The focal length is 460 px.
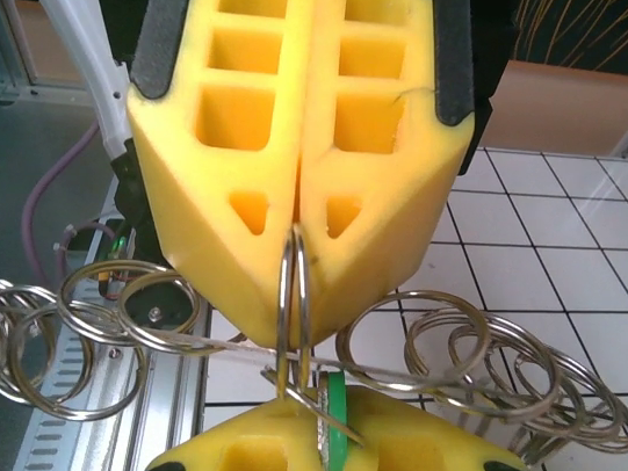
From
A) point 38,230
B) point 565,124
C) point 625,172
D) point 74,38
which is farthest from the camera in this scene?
point 565,124

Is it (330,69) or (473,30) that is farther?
(473,30)

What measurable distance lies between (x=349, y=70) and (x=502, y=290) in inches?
20.05

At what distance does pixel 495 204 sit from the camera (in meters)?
0.634

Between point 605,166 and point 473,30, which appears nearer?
point 473,30

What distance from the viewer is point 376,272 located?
2.70 inches

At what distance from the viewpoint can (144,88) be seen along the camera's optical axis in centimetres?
6.6

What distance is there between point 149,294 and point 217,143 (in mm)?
408

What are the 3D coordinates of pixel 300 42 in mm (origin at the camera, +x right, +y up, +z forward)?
(-2, 30, 71)

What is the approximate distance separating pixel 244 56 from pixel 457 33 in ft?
0.114

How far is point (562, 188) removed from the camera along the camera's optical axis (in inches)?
26.86

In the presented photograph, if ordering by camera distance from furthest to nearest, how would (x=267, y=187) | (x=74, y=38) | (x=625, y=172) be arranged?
(x=625, y=172)
(x=74, y=38)
(x=267, y=187)

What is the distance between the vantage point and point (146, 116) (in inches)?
2.54

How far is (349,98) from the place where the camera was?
0.069 metres

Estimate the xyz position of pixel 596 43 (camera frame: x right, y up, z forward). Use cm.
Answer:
(42.8, 29.1, 68.8)

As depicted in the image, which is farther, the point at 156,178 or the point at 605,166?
the point at 605,166

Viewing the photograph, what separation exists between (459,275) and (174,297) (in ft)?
1.048

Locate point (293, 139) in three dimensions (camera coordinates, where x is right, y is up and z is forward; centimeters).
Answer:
(-0.3, 1.3, 6.5)

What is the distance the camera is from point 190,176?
62 millimetres

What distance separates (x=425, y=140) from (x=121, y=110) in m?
0.360

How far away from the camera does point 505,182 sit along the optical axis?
671mm

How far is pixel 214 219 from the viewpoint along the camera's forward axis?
2.38 inches

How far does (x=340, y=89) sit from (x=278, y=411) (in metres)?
0.054
